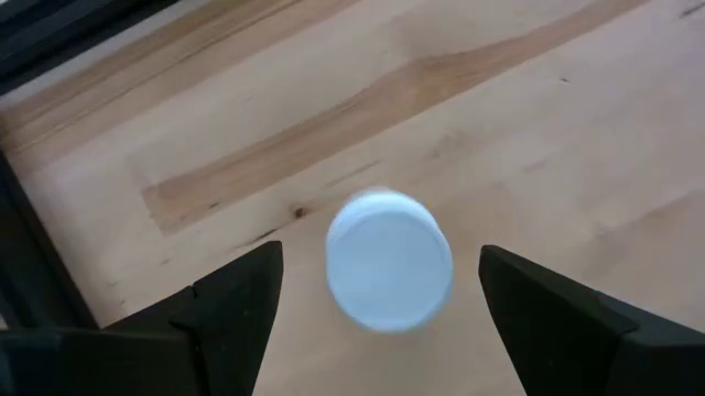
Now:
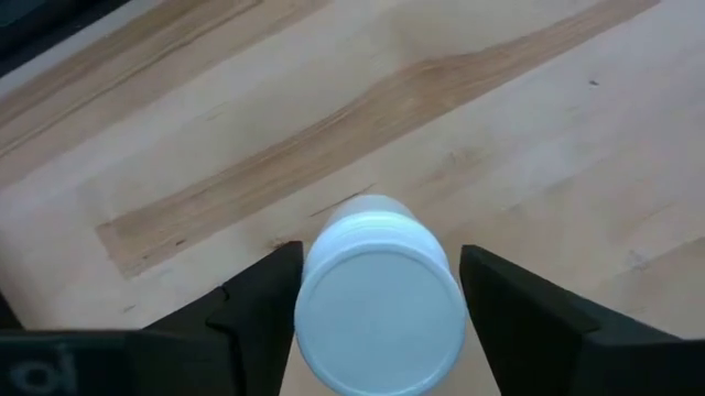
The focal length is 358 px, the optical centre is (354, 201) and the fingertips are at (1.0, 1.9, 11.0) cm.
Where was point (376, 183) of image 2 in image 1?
[383, 159]
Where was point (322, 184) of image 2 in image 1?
[337, 158]
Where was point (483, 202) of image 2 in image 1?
[471, 178]
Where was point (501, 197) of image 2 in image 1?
[486, 174]
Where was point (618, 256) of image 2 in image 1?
[584, 226]
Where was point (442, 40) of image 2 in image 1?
[441, 40]
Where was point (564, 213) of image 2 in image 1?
[539, 190]
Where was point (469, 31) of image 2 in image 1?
[464, 34]
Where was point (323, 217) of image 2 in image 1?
[338, 186]
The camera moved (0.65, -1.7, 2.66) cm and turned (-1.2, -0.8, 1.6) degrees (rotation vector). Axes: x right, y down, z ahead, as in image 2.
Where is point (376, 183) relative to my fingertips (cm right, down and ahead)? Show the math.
Match in image 1: (383, 159)
Lens distortion: small
Corrected for the turn = (383, 159) rotated by (1.2, 0.8, -1.6) degrees = (387, 150)
Parallax in y = 150 - 183 = -33 px
Pixels from centre = 150 - 201 = -51 px
Depth = (focal length · move down - pixels from centre · move ahead) / parallax = (358 · (-1.7) - (-51) · 2.66) / (-33) = (-608.6 - (-135.66)) / (-33) = -472.94 / (-33) = 14.3 cm
Right of the camera = (x - centre x) · depth / focal length = (376 - 354) · 14.3 / 358 = 0.9 cm
Down from the camera = (y - centre y) · depth / focal length = (183 - 201) · 14.3 / 358 = -0.7 cm
Offset = (right, down, depth) - fingertips = (0.9, -0.7, 14.3) - (1.0, 1.9, 11.0) = (-0.1, -2.6, 3.3) cm
Would closing now pinch that exact spot? no
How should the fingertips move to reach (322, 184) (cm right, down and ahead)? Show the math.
Match in image 1: (337, 158)
Lens distortion: small
Corrected for the turn = (337, 158) rotated by (1.2, 0.8, -1.6) degrees = (341, 151)
Parallax in y = 151 - 184 = -33 px
Pixels from centre = 151 - 201 = -50 px
Depth = (focal length · move down - pixels from centre · move ahead) / parallax = (358 · (-1.7) - (-50) · 2.66) / (-33) = (-608.6 - (-133)) / (-33) = -475.6 / (-33) = 14.4 cm
Right of the camera = (x - centre x) · depth / focal length = (322 - 354) · 14.4 / 358 = -1.3 cm
Down from the camera = (y - centre y) · depth / focal length = (184 - 201) · 14.4 / 358 = -0.7 cm
Offset = (right, down, depth) - fingertips = (-1.3, -0.7, 14.4) - (1.0, 1.9, 11.0) = (-2.3, -2.6, 3.4) cm
Would closing now pinch that exact spot? no
